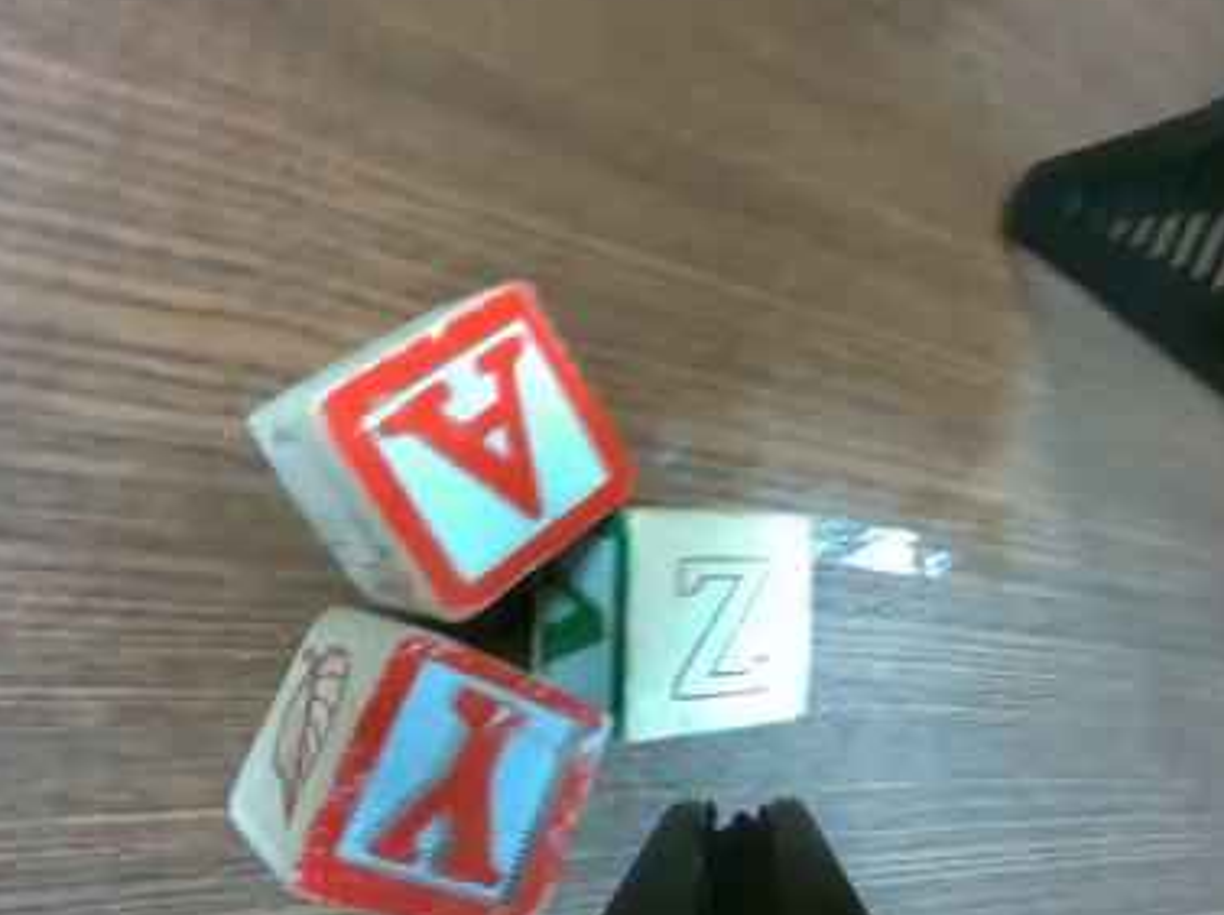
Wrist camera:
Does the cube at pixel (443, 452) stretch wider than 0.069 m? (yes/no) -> No.
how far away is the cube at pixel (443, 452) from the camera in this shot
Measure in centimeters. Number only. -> 11.8
